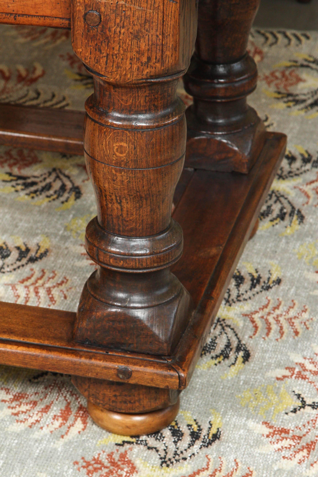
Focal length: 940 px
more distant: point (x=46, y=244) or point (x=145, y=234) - Point (x=46, y=244)
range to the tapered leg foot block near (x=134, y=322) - 85 cm
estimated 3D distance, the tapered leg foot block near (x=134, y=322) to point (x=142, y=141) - 18 cm
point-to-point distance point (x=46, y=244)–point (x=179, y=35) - 47 cm
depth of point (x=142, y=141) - 77 cm
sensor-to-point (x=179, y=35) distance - 73 cm
